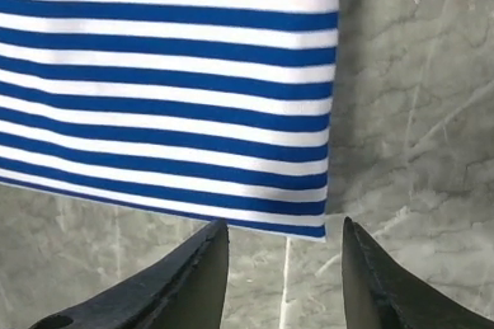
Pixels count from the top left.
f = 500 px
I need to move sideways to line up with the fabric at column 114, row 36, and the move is 53 millimetres to the left.
